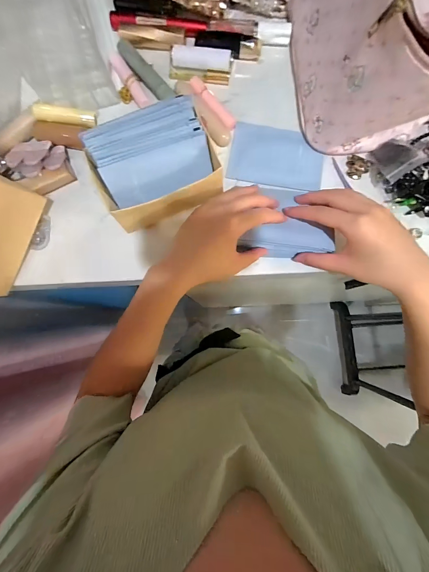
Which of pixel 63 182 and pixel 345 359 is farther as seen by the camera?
pixel 345 359

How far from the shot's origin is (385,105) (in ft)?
0.827

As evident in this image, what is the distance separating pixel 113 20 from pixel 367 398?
1573 mm

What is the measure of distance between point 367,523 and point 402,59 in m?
0.349

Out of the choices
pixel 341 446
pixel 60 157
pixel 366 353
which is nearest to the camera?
pixel 341 446

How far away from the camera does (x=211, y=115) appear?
0.347 metres

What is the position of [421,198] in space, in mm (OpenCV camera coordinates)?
(235, -99, 313)

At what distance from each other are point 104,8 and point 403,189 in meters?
0.464

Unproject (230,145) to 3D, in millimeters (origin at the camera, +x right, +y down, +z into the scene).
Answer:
(21, -181, 355)

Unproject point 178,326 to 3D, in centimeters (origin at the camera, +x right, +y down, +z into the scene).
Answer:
(-18.0, 20.4, 137.6)

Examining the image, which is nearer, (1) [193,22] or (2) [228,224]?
(2) [228,224]

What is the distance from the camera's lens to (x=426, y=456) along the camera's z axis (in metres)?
0.293

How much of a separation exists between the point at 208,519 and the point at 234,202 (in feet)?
0.883

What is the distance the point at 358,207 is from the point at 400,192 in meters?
0.108

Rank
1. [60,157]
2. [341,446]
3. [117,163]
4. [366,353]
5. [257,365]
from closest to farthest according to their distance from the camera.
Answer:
[341,446] < [117,163] < [60,157] < [257,365] < [366,353]

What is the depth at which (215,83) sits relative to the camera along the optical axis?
0.365 m

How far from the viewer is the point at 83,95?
37.5 cm

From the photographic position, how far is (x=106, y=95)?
1.201ft

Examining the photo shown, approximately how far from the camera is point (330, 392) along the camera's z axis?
4.874ft

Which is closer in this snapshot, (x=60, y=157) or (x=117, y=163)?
(x=117, y=163)

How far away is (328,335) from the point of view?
58.58 inches

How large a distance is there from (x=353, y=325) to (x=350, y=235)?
112.2cm

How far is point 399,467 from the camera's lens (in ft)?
0.840
